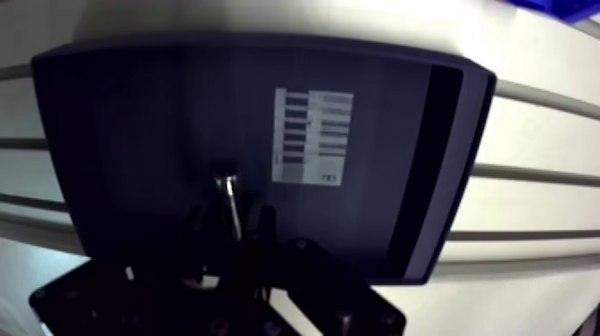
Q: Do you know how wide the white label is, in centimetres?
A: Approx. 3.6 centimetres.
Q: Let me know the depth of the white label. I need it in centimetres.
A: Approx. 15.8 centimetres.
